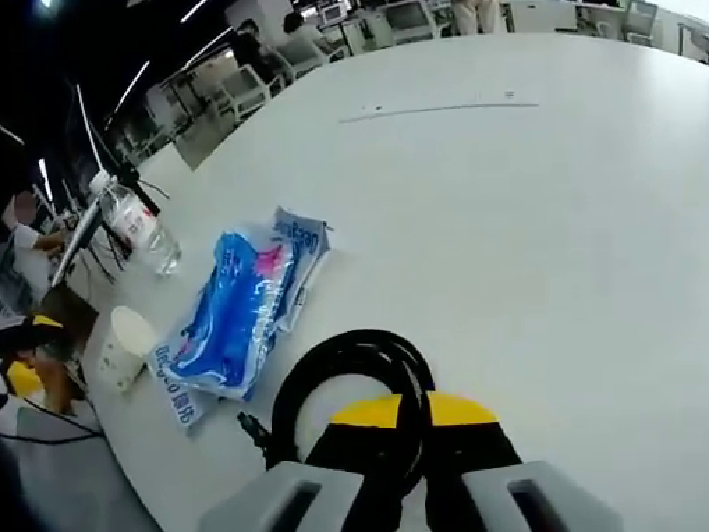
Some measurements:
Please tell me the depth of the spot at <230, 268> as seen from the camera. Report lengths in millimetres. 223
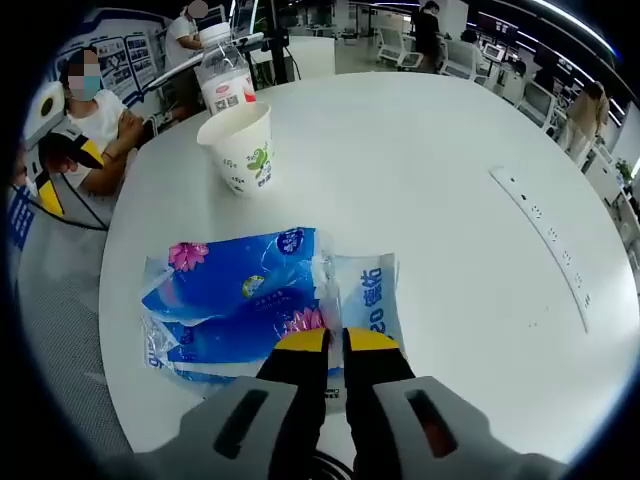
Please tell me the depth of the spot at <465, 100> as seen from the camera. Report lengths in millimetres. 385
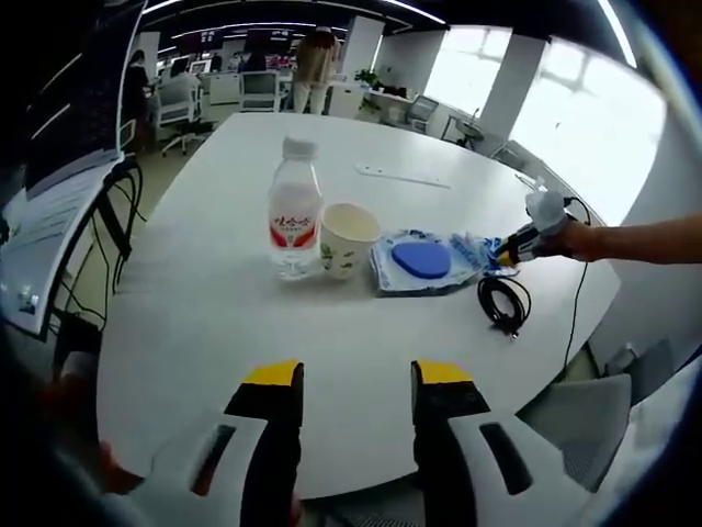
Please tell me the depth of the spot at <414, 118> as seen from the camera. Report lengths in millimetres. 2676
